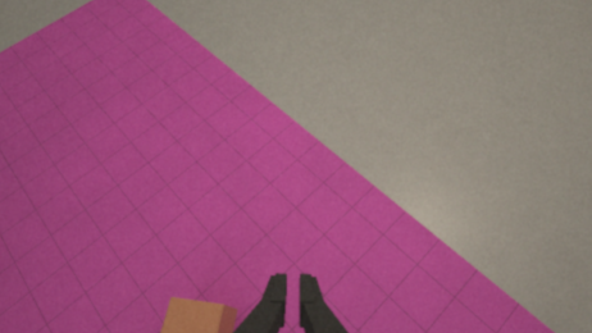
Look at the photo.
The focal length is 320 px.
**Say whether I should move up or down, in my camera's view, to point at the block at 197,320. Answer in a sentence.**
In image space, the end effector points at the block at 197,320 after moving down.

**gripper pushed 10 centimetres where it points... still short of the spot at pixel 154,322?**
No.

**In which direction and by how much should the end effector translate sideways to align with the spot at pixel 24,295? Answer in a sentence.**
The left/right gap between the gripper fingers and the spot at pixel 24,295 measures 20.9 centimetres left.

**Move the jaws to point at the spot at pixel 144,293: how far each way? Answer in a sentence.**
To point right at the spot at pixel 144,293, I need to shift 11.3 centimetres left and 4.0 centimetres down.

